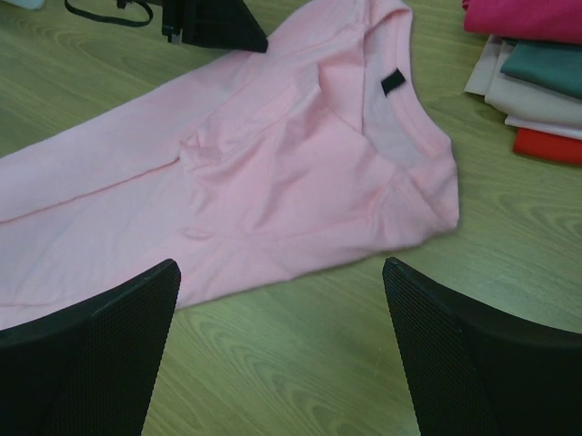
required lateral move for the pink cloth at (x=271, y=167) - left
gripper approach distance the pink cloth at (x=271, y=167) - 0.18m
